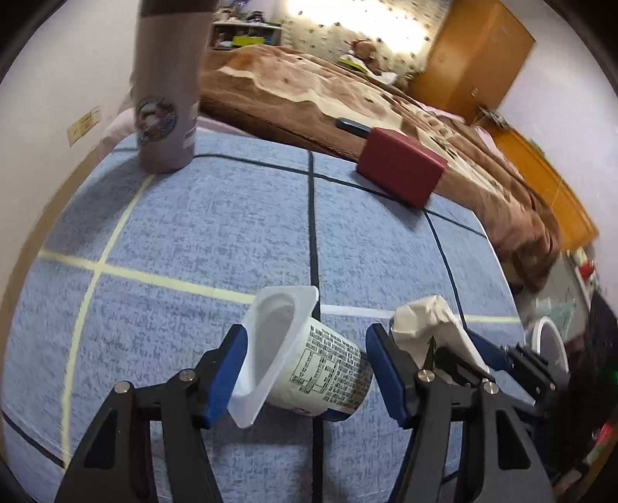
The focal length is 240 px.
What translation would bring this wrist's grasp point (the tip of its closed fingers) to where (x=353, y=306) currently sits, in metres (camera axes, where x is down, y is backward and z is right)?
(-0.005, -0.044, 0.036)

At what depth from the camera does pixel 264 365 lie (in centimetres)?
10.1

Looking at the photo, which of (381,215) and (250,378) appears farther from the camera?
(381,215)

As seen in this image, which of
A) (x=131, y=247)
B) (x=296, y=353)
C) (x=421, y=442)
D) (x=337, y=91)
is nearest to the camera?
(x=421, y=442)

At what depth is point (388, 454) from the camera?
117 millimetres

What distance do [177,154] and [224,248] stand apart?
0.376 feet

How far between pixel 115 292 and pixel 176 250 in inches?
2.20

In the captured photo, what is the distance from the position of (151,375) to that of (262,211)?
0.506ft

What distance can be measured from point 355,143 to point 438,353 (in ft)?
1.50

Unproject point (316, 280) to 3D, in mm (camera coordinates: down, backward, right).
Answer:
(10, -177, 8)

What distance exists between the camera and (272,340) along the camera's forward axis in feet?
0.35

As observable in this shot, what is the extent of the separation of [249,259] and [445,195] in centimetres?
51.6

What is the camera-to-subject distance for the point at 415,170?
233 millimetres

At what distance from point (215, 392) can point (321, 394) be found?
4.9cm

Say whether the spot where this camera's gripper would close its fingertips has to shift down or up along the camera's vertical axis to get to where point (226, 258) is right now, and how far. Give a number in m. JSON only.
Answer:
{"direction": "up", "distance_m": 0.041}

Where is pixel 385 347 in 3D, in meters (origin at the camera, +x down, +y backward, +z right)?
(0.034, -0.094, 0.034)

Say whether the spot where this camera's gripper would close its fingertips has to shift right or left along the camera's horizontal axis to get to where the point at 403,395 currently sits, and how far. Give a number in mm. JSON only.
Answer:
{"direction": "right", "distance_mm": 33}

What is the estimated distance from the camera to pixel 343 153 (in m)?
0.40

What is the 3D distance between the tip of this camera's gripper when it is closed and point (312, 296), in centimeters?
3.5

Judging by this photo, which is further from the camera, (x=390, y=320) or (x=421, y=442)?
(x=390, y=320)

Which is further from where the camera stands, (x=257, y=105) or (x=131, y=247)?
(x=257, y=105)

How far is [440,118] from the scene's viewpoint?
4.242 feet

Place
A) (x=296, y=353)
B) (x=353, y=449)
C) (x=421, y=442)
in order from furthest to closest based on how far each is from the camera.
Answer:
(x=353, y=449)
(x=296, y=353)
(x=421, y=442)

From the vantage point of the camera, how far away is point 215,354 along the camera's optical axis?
0.279 ft

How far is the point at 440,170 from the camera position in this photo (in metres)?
0.21

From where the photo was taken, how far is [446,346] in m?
0.14

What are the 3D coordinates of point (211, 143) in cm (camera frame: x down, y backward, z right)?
(-14.4, -23.5, -11.0)
